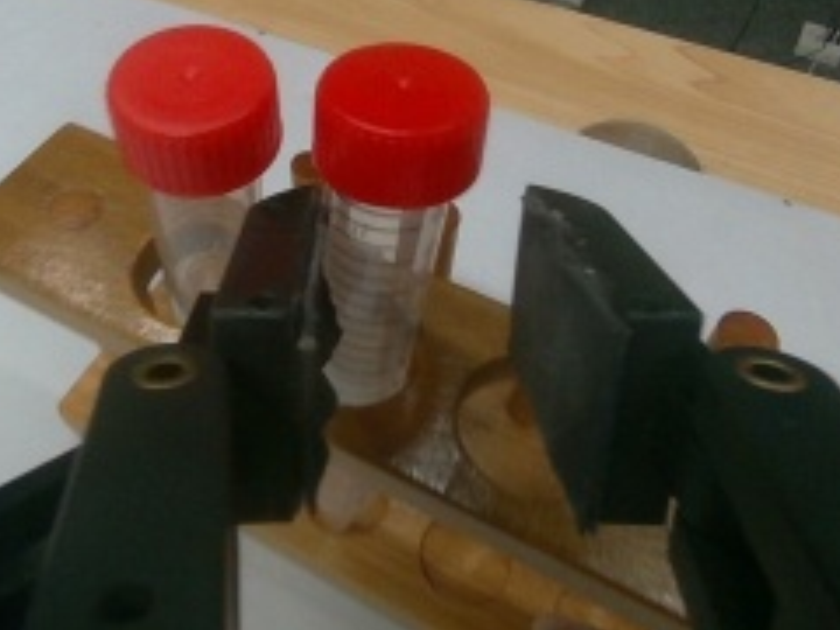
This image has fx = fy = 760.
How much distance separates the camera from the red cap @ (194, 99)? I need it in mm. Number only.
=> 89
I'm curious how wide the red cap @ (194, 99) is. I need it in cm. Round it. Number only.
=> 2
